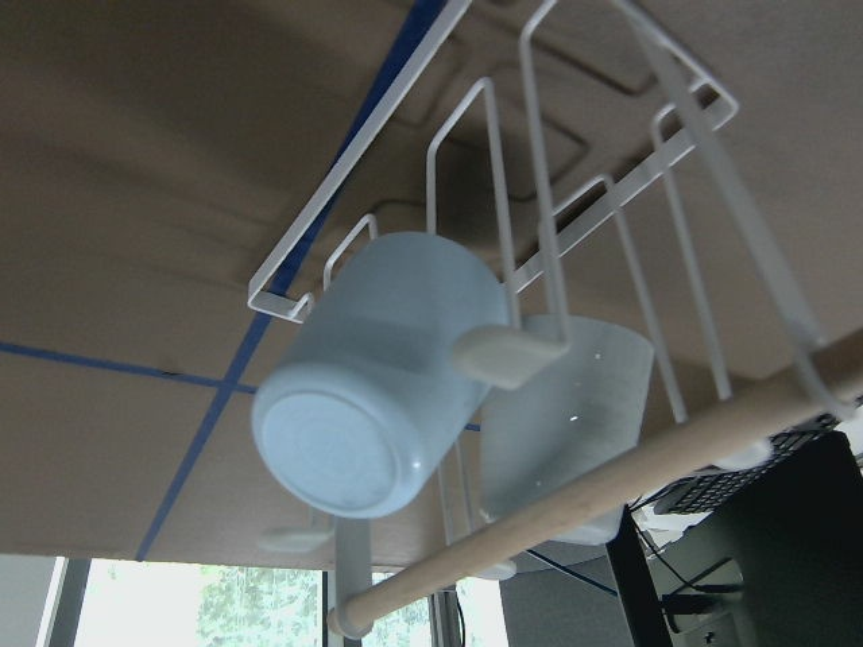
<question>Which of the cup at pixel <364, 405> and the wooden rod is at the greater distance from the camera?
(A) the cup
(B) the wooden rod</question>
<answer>(A)</answer>
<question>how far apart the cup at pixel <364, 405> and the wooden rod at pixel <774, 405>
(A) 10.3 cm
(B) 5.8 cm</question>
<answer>(A)</answer>
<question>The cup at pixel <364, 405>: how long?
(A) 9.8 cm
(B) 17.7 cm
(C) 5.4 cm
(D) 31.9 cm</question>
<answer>(A)</answer>
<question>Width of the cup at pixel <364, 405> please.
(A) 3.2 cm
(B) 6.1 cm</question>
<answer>(B)</answer>
